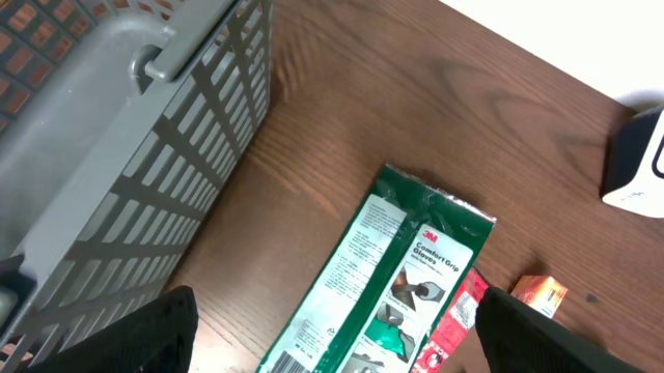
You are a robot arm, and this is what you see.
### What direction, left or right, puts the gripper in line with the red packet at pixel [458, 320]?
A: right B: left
A

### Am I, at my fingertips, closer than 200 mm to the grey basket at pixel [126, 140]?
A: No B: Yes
B

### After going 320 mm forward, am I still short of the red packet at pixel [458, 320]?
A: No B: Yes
A

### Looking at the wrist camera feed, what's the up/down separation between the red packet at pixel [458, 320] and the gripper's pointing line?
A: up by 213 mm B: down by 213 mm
B

